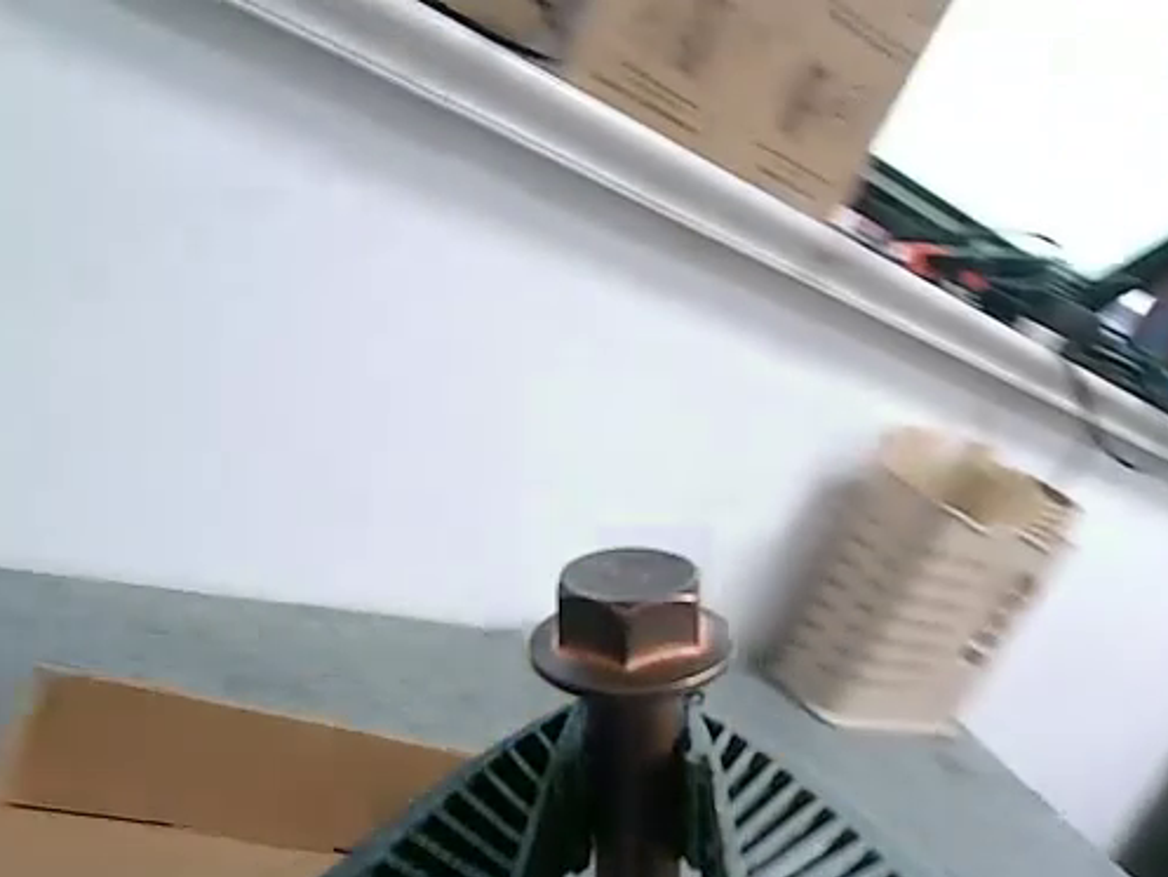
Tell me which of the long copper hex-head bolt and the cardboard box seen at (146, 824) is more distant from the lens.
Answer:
The cardboard box
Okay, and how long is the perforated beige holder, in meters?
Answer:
0.201 metres
